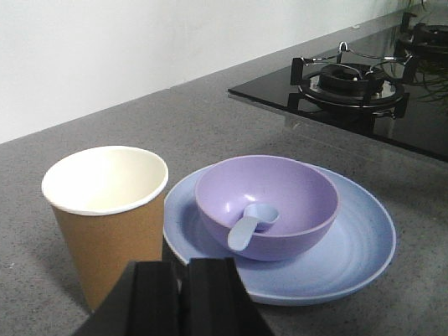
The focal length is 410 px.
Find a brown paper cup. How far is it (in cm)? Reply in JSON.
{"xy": [107, 221], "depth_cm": 26.9}
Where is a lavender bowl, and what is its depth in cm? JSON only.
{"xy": [298, 197], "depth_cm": 43.5}
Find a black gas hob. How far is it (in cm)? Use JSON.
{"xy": [365, 93], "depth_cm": 66.2}
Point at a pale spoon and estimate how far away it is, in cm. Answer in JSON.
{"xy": [249, 224], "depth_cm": 33.2}
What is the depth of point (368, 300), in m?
0.355
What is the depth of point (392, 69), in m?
0.789
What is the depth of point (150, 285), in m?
0.101
